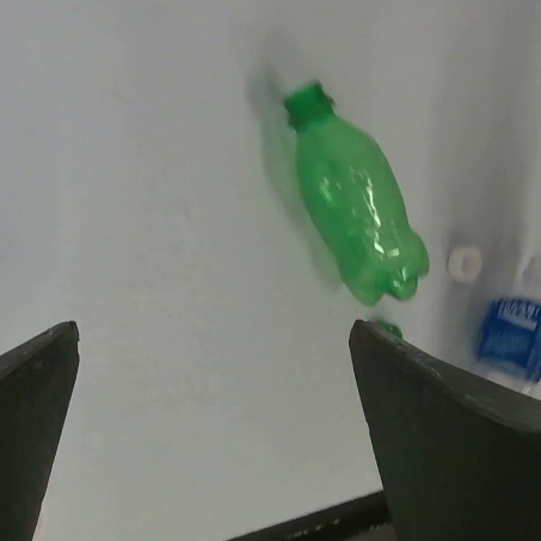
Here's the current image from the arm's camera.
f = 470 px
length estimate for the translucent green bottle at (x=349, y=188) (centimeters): 15.5
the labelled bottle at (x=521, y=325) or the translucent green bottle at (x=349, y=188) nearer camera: translucent green bottle
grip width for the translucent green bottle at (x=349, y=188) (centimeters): 5.9
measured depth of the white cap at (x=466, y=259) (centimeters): 42.7
